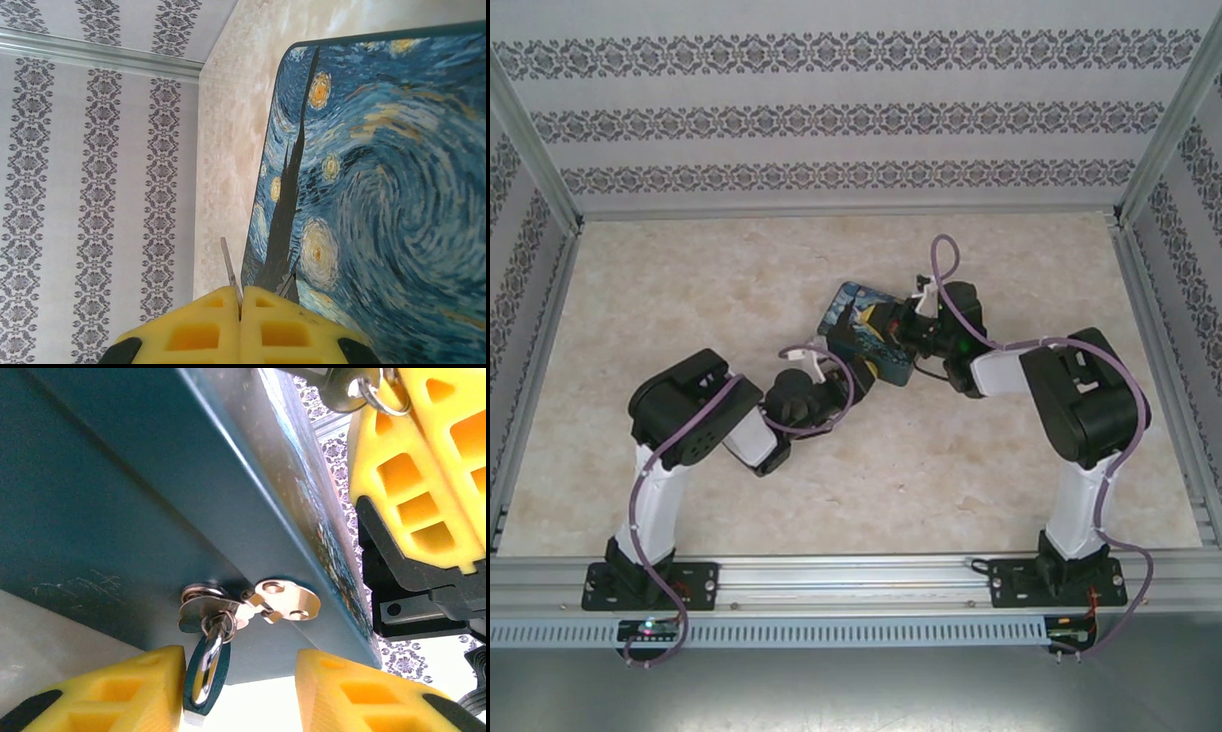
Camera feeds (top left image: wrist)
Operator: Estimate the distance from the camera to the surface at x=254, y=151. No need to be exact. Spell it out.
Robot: thirty-seven centimetres
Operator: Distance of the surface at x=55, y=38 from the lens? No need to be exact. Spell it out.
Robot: sixty-three centimetres
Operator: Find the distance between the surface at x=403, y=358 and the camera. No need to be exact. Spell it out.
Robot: seven centimetres
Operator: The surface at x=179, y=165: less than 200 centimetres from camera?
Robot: yes
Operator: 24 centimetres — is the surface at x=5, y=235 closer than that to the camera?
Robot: no
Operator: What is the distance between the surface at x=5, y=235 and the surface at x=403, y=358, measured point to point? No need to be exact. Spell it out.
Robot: seventy-four centimetres
